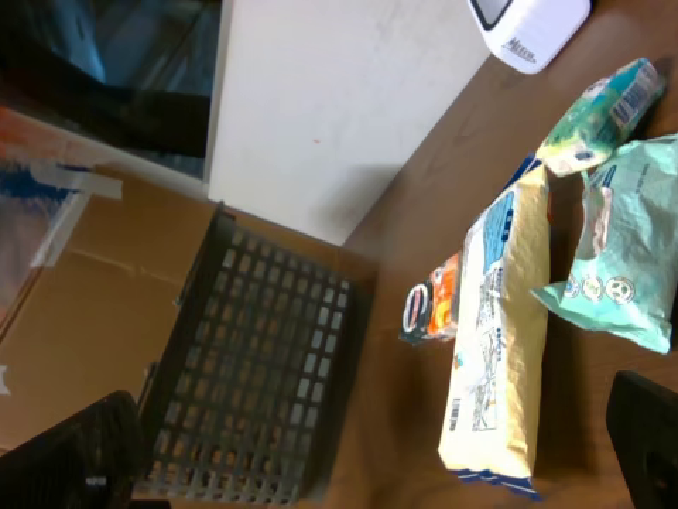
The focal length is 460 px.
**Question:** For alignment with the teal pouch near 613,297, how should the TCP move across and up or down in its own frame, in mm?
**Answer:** right 128 millimetres / down 47 millimetres

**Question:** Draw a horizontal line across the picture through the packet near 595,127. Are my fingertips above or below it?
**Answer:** below

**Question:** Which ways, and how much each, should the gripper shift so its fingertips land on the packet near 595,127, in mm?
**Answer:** right 139 millimetres / up 25 millimetres / forward 211 millimetres

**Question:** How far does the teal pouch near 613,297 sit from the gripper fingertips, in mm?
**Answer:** 190 millimetres

